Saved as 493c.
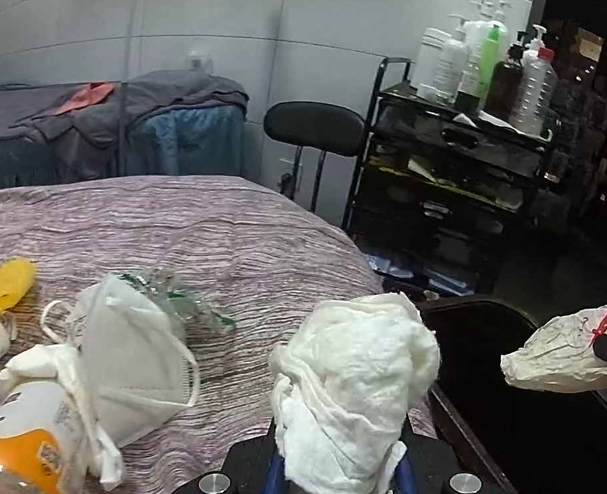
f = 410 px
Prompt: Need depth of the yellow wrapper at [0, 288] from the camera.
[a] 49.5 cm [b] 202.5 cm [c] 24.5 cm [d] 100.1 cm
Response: [c] 24.5 cm

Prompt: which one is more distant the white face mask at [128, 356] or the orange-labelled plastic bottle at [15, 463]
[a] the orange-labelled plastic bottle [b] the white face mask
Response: [b] the white face mask

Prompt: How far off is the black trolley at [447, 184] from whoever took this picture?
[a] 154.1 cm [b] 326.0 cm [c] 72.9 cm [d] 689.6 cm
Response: [c] 72.9 cm

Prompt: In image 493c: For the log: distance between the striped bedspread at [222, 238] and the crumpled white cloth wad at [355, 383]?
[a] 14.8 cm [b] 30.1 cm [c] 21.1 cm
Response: [b] 30.1 cm

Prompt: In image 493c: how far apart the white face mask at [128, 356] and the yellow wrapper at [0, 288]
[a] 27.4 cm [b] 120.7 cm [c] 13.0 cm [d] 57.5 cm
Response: [c] 13.0 cm

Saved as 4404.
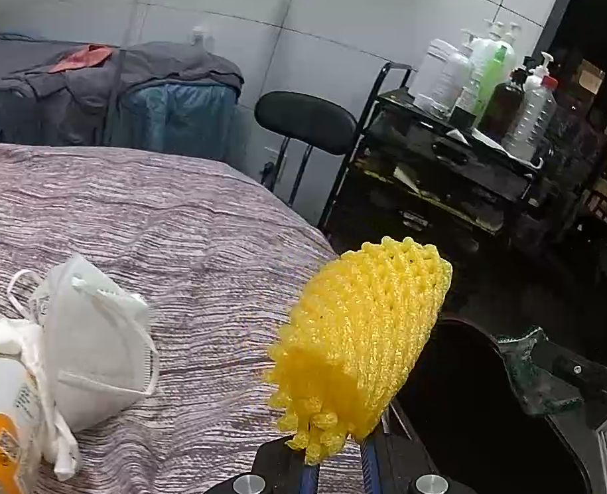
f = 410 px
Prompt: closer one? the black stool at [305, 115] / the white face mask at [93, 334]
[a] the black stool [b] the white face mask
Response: [b] the white face mask

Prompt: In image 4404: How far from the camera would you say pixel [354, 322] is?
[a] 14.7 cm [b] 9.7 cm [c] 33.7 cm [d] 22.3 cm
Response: [b] 9.7 cm

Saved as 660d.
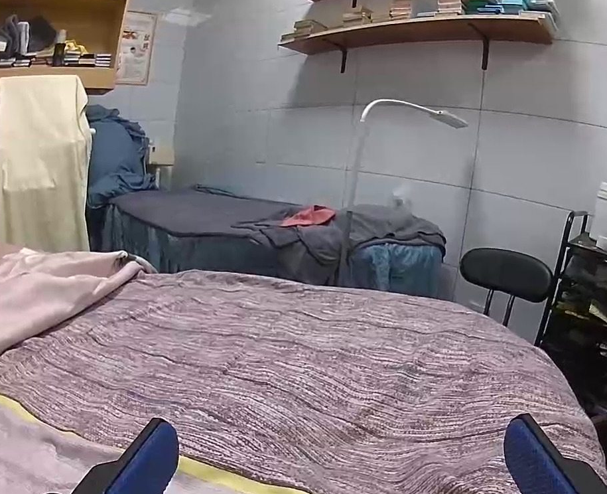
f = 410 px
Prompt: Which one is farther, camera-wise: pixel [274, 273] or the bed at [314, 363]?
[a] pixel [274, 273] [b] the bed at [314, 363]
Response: [a] pixel [274, 273]

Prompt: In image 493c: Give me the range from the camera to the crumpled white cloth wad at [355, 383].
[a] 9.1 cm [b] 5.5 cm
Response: [a] 9.1 cm

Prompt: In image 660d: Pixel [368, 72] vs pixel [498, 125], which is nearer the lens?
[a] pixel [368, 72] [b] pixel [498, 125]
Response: [b] pixel [498, 125]

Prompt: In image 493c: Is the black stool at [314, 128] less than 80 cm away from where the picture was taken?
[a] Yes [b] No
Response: [b] No

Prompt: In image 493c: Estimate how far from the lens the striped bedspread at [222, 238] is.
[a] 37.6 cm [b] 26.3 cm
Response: [a] 37.6 cm

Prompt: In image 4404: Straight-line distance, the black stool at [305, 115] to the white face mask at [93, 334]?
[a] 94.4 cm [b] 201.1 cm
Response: [a] 94.4 cm

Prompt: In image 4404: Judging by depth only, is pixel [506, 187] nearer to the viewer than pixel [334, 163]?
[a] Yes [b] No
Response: [a] Yes

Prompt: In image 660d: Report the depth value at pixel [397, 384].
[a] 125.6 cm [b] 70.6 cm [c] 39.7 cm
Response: [c] 39.7 cm

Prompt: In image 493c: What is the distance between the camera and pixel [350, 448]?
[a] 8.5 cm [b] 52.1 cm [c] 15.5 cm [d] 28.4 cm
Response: [a] 8.5 cm

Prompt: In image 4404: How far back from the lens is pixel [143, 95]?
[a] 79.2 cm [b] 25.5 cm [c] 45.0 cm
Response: [a] 79.2 cm

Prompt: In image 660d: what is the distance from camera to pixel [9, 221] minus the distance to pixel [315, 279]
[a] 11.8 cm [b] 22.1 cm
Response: [b] 22.1 cm

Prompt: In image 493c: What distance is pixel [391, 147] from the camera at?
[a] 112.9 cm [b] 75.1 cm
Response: [b] 75.1 cm

